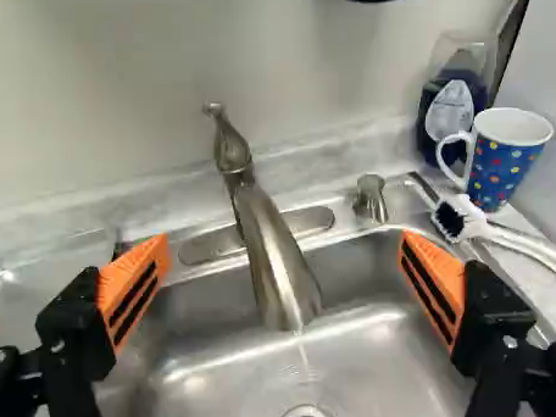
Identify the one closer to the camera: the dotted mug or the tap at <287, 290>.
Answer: tap
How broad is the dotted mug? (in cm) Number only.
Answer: 9.4
